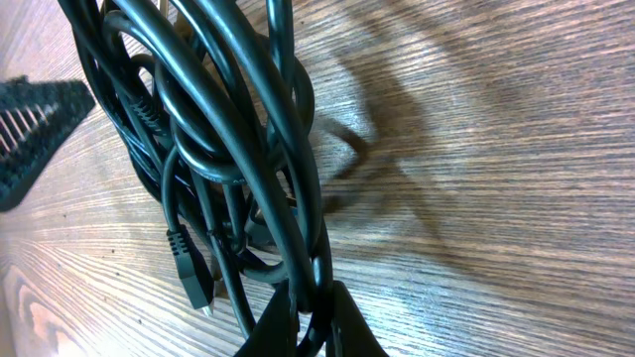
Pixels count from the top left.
Prompt: Pick the farther one: the point at column 277, row 105 or the point at column 29, row 17. Tell me briefly.
Response: Looks like the point at column 29, row 17.

Prompt: What's the depth of the point at column 426, row 210 in this frame? Roughly is fine. Tell me briefly.
Response: Somewhere near 4 inches.

Prompt: what depth is the point at column 439, row 156 at
Roughly is fine. Tell me briefly.
Response: Its depth is about 4 inches.

